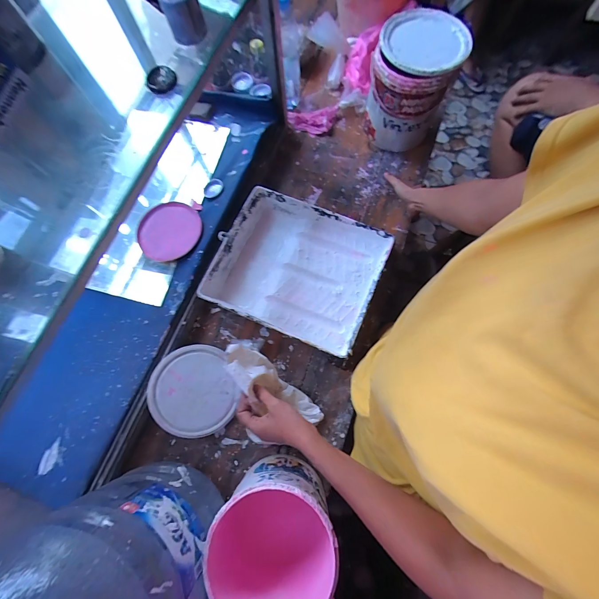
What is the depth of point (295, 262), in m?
0.629
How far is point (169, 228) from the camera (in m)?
0.663
